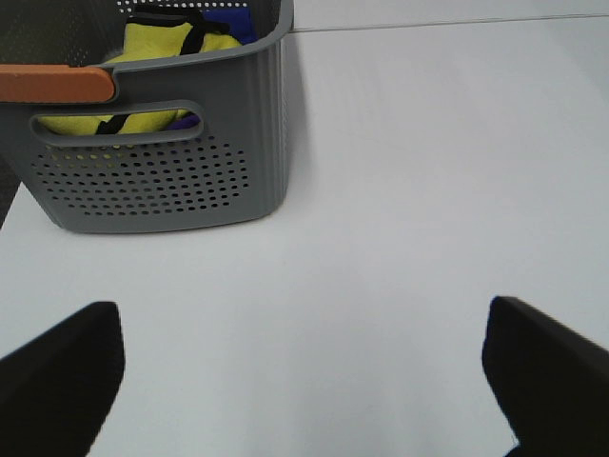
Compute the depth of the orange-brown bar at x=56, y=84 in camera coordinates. 28.8 centimeters
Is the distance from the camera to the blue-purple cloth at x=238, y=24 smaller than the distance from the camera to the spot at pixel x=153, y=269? no
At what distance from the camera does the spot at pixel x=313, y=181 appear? 47.2 centimeters
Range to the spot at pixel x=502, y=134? 50.7 centimeters
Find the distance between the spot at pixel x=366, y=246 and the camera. 41.9 centimeters
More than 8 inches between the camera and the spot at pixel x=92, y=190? yes
